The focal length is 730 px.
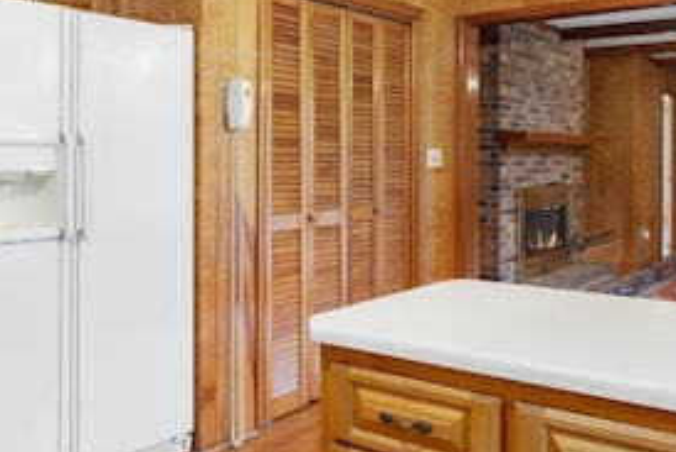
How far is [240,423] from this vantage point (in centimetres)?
328

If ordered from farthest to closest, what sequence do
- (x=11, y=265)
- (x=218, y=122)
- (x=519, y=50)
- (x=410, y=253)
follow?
(x=519, y=50), (x=410, y=253), (x=218, y=122), (x=11, y=265)

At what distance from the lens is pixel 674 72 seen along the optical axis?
8.51 m

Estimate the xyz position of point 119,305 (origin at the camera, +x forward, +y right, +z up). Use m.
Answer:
(2.84, -0.81, -0.28)

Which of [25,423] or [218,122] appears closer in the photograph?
[25,423]

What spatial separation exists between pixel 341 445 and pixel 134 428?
1574 millimetres

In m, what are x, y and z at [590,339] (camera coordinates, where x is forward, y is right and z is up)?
(1.44, 0.51, -0.22)

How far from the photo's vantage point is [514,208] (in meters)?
5.49

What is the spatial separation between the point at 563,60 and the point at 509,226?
1.93 meters

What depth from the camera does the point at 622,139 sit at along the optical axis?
25.2ft

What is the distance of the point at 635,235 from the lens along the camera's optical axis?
7871 millimetres

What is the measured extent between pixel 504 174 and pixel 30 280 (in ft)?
11.9

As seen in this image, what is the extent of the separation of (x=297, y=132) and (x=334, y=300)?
91 centimetres

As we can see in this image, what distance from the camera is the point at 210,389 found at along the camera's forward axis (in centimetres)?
317

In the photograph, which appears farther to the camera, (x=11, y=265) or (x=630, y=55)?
(x=630, y=55)

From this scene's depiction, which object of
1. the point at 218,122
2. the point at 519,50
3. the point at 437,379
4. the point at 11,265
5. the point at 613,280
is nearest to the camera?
the point at 437,379

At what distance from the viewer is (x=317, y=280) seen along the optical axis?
12.2 ft

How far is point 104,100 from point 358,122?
59.5 inches

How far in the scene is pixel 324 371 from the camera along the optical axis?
1.61 meters

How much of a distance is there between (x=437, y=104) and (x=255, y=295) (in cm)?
177

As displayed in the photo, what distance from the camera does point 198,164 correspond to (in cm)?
306

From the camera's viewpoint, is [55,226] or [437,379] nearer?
[437,379]

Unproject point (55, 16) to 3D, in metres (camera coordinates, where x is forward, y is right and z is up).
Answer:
(2.56, -0.98, 0.74)
